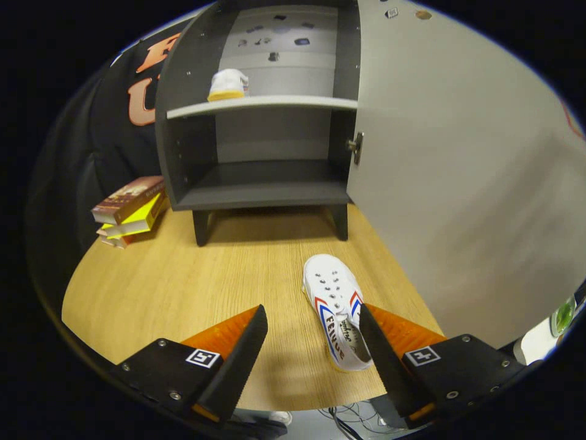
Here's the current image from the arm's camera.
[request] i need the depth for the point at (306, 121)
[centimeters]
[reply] 50.7
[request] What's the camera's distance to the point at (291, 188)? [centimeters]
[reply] 37.8
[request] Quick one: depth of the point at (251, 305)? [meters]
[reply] 0.274
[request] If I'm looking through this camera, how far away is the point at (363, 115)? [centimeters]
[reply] 25.6
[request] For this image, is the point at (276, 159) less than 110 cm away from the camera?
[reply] Yes
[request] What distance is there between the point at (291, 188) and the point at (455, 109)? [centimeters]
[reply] 31.2
